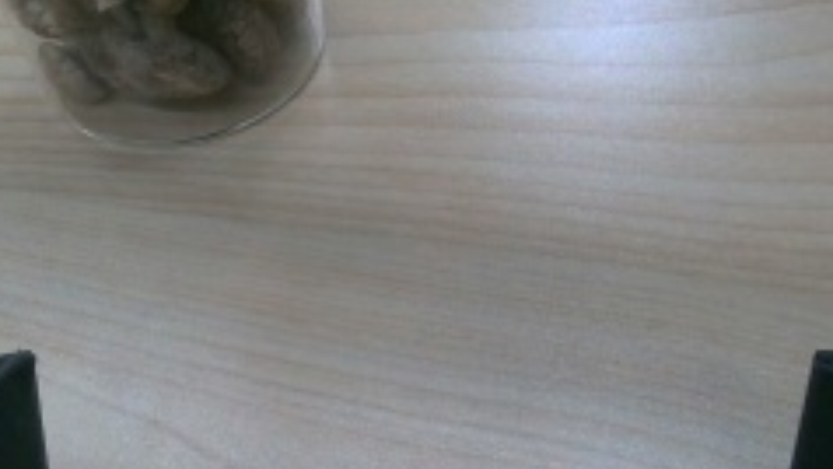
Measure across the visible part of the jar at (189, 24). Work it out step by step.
Real size ~ 5.9 cm
Edges: (19, 24), (320, 24)
Size in the image = 320 - 19 = 301 px
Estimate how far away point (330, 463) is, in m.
0.119
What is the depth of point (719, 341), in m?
0.125
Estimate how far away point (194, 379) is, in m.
0.129
